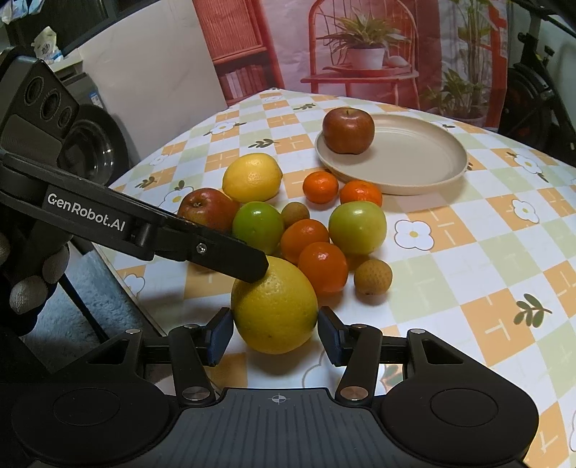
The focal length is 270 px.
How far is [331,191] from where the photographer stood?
0.854 ft

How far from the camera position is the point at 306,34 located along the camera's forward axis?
2.176 feet

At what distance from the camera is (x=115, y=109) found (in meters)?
1.034

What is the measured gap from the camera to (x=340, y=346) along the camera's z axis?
96 millimetres

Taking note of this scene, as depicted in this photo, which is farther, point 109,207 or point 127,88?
point 127,88

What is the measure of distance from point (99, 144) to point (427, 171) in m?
1.308

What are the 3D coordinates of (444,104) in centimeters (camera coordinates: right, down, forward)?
(69.2, -60.6, 82.4)

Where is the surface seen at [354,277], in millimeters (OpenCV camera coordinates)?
(57, 19, 191)

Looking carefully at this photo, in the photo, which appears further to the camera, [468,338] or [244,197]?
[244,197]

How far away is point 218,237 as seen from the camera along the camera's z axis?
125 millimetres

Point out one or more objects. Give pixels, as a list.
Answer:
- plate (424, 180)

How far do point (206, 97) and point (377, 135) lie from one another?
40.06 inches

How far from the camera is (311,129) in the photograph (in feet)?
1.331

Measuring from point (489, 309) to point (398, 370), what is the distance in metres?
0.091

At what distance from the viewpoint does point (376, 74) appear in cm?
76.4

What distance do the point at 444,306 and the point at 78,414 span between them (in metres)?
0.216

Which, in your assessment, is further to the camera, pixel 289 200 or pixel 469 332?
pixel 289 200

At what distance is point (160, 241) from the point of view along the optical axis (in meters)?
0.097
